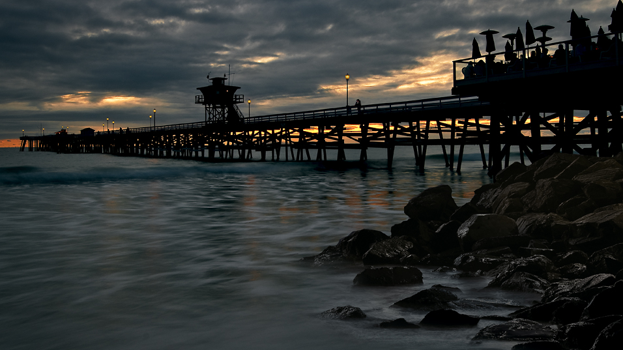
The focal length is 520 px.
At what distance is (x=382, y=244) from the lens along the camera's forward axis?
27.1 feet

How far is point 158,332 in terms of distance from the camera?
5378 mm

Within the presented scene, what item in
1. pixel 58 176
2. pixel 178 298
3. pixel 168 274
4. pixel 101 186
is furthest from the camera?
pixel 58 176

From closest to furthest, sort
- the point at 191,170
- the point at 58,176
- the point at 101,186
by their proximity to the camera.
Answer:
the point at 101,186 < the point at 58,176 < the point at 191,170

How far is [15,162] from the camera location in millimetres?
67394

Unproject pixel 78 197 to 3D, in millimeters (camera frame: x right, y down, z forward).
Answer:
(-9519, 932, 21321)

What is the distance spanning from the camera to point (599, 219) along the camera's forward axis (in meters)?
7.46

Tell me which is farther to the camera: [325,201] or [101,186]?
[101,186]

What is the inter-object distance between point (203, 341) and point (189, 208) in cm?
1255

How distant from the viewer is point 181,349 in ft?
16.1

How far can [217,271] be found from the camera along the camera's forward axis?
26.7 feet

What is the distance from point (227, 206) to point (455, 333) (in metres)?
13.6

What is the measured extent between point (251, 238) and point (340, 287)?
461 cm

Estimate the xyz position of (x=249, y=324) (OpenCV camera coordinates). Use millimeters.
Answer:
(-661, 1601, 5585)

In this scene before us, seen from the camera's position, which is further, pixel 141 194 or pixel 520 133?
pixel 141 194

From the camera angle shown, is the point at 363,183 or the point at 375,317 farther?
the point at 363,183

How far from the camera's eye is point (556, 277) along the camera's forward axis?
6548 millimetres

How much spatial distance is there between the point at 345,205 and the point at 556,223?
9549mm

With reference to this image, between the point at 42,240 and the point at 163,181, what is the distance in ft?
67.1

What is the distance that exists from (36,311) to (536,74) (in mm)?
13684

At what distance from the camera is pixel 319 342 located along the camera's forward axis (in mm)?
4985

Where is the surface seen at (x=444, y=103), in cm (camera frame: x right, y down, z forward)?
(747, -400, 2919)

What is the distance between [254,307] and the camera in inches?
245
